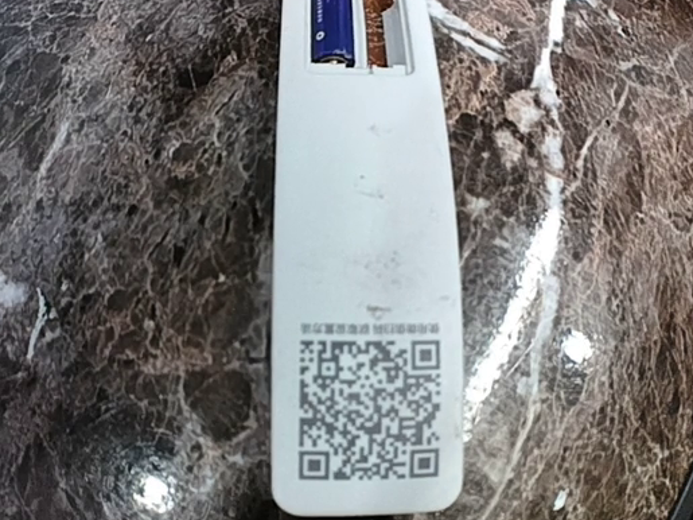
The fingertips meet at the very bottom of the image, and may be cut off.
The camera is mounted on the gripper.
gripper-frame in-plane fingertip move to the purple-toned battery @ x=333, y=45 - right by 0.2 centimetres and up by 9.5 centimetres
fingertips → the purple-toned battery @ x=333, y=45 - 10.5 centimetres
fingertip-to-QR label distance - 3.7 centimetres
